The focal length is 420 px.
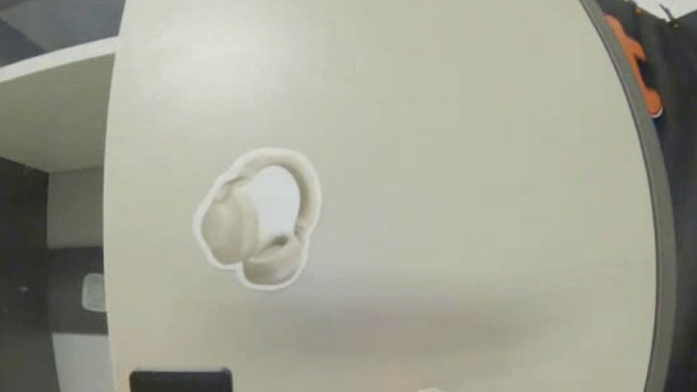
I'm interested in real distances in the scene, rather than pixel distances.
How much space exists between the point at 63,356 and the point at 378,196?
0.451 metres

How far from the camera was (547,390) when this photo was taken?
15.4 cm

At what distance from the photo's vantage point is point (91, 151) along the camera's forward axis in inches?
14.40

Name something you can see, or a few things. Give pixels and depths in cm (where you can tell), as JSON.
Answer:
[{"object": "cabinet", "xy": [18, 117], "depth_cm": 25.0}, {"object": "headphone sticker", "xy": [255, 218]}]

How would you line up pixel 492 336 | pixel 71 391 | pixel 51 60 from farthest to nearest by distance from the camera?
1. pixel 71 391
2. pixel 51 60
3. pixel 492 336

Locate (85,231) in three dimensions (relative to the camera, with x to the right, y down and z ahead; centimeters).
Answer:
(-29.8, 3.5, 40.0)

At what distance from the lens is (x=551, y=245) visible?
166mm

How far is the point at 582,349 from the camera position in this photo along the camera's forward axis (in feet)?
0.525

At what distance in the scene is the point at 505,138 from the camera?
0.173 m

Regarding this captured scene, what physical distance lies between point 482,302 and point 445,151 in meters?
0.070

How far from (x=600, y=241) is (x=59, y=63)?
12.58 inches

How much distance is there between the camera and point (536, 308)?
16.0 centimetres

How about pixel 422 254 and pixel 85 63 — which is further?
pixel 85 63

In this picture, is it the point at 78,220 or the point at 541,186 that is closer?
the point at 541,186

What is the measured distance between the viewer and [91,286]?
39.0 centimetres

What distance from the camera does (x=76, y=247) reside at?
0.393 meters

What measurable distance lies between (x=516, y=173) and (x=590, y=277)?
0.065 metres

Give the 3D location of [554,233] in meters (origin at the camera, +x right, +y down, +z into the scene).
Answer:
(0.092, 0.015, 0.168)
